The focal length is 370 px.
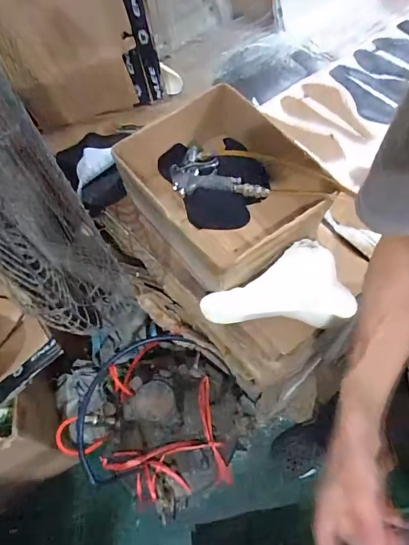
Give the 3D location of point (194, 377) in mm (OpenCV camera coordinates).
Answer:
(-25, 259, 922)

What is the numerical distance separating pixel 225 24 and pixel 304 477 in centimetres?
142.1

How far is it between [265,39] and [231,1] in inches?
6.80

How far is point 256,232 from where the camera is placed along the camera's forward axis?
74.4 centimetres

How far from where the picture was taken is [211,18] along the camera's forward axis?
1063 millimetres

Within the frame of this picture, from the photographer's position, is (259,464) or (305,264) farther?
(259,464)

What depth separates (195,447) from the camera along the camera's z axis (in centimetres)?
86.6

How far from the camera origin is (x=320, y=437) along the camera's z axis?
1241 mm

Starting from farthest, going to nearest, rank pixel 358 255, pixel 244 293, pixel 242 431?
pixel 242 431 → pixel 358 255 → pixel 244 293

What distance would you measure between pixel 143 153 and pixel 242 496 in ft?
3.570

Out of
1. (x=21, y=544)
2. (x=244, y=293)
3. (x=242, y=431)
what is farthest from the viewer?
(x=21, y=544)

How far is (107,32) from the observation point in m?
1.162

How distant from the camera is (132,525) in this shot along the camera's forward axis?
1.189 metres

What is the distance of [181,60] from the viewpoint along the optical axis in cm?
102.2

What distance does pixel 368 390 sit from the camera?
1.420ft

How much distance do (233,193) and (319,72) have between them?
54.8 cm

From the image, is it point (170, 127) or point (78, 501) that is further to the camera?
point (78, 501)

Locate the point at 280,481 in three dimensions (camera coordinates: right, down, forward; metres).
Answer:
(0.246, 0.681, 1.214)

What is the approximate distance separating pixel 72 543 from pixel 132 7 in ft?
5.128

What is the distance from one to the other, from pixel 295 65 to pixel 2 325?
107.5cm

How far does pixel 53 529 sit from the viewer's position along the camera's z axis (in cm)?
124.5

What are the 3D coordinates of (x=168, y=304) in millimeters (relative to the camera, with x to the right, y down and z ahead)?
(-77, 68, 790)

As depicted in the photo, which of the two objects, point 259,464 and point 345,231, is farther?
point 259,464
